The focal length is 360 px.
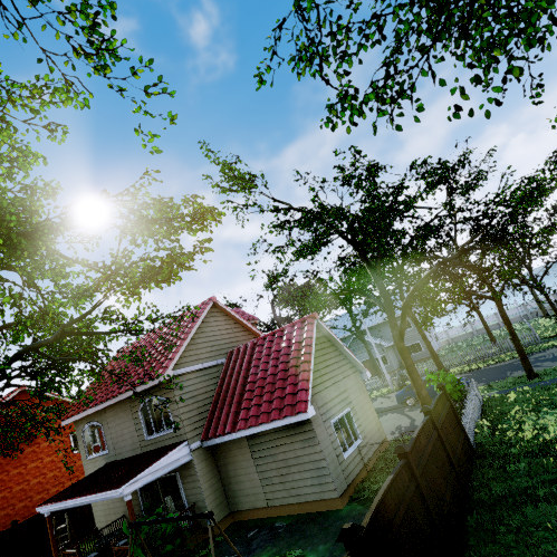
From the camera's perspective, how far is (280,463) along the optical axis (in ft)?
42.4

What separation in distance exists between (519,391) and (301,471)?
12396 millimetres

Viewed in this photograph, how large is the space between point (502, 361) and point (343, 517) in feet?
76.3

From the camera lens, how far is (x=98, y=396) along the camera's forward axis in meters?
16.8

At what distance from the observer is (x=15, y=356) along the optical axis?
826cm

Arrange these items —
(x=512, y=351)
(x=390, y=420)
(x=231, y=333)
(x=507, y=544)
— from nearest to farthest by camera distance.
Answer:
(x=507, y=544), (x=231, y=333), (x=390, y=420), (x=512, y=351)

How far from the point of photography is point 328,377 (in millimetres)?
14837

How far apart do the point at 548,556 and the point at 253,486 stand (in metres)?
9.41

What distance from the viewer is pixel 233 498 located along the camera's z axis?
549 inches

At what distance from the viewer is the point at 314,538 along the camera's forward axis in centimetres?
1038

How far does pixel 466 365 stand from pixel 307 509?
966 inches

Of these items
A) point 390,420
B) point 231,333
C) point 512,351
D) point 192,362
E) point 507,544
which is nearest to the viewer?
point 507,544

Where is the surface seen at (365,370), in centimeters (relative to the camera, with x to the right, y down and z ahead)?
(422, 454, 1764)

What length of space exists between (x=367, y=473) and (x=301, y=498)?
9.94 feet

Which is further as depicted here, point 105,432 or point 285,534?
point 105,432

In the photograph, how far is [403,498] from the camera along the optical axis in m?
6.54

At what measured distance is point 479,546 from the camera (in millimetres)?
7663

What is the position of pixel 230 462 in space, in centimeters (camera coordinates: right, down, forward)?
(-196, 746, 1409)

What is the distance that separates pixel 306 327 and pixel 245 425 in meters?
4.65

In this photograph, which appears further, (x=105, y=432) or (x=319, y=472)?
(x=105, y=432)

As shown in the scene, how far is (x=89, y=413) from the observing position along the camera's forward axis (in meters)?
16.5

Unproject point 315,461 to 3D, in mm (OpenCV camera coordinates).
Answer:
(1248, 6351, 12238)

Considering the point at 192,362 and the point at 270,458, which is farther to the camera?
the point at 192,362
